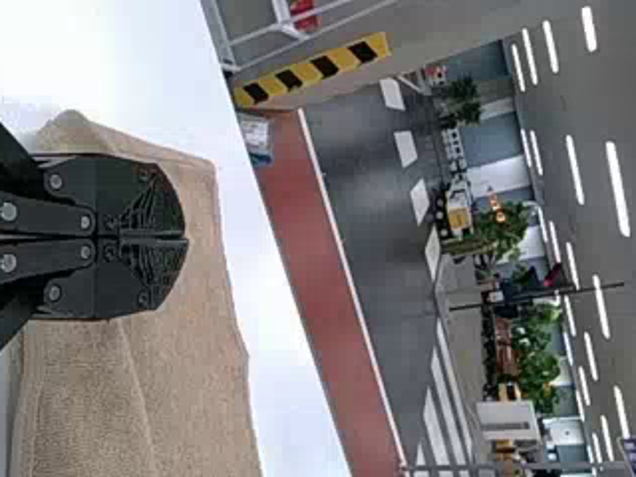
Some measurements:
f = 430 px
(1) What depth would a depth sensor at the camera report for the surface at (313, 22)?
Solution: 5.9ft
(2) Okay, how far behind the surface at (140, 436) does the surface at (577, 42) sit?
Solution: 18.4ft
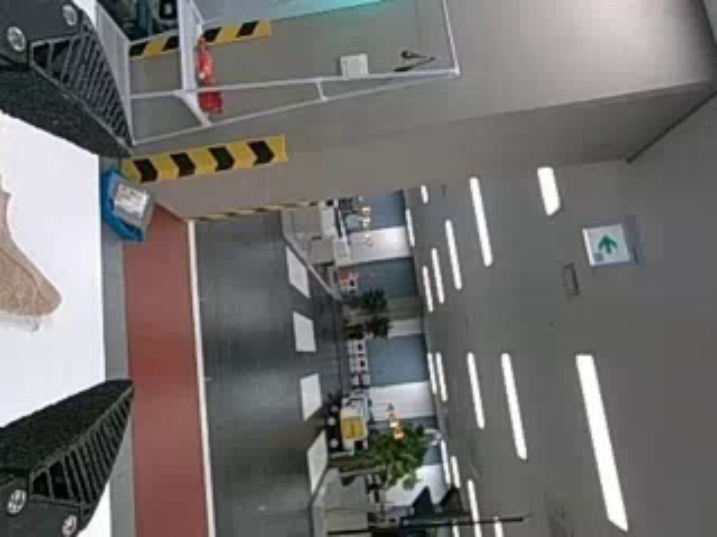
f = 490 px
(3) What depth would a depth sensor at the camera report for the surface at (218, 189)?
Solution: 8.3ft
